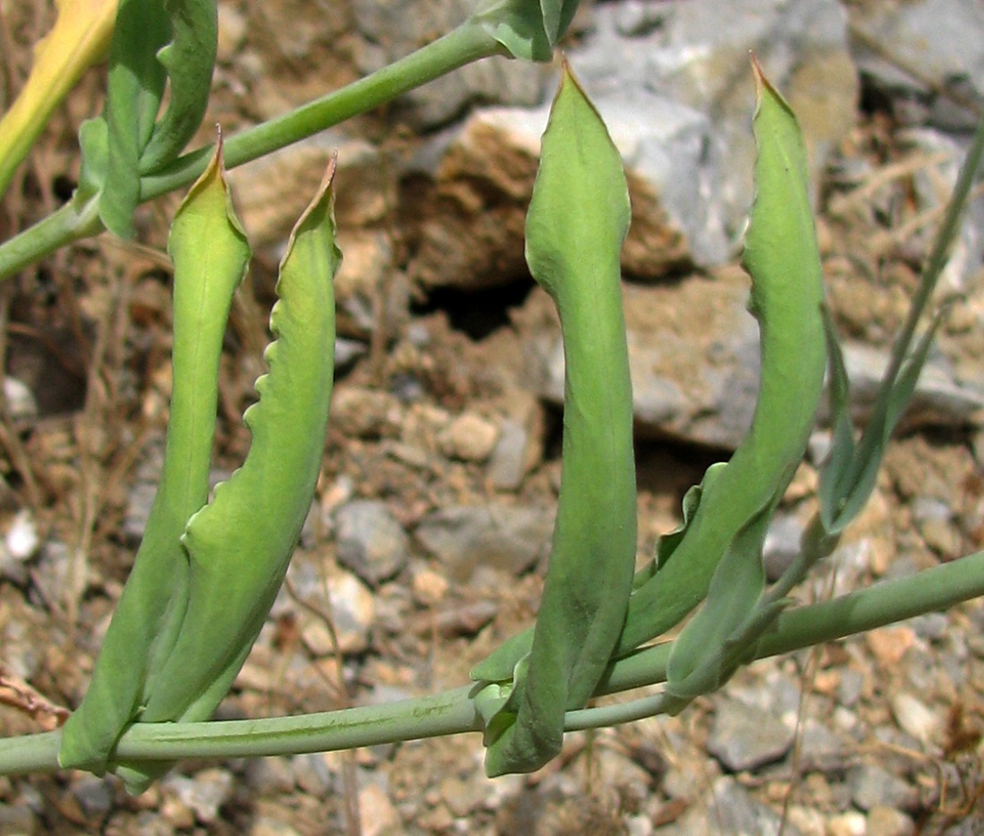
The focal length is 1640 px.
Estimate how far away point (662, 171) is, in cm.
29.0
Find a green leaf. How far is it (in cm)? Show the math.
Position in the image: (589, 440)
Edge pixels: (539, 765), (569, 71)
Span in the image = √((569 - 539)² + (765 - 71)²) = 695 px
Actual span ≈ 6.9 cm
Depth = focal length · actual span / span in the image = 1640 · 6.9 / 695 = 16.3 cm
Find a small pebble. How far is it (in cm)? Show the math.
Position in the image: (469, 439)
Edge pixels: (438, 443), (498, 433)
Span in the image = √((498 - 438)² + (443 - 433)²) = 61 px
Actual span ≈ 1.1 cm
Depth = focal length · actual span / span in the image = 1640 · 1.1 / 61 = 29.6 cm
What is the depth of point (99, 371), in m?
0.273
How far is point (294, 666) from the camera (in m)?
0.256
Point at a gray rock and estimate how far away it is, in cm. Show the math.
Position in the image: (486, 538)
Edge pixels: (419, 541), (552, 532)
Span in the image = √((552 - 419)² + (541 - 532)²) = 133 px
Actual span ≈ 2.2 cm
Depth = focal length · actual span / span in the image = 1640 · 2.2 / 133 = 27.1 cm
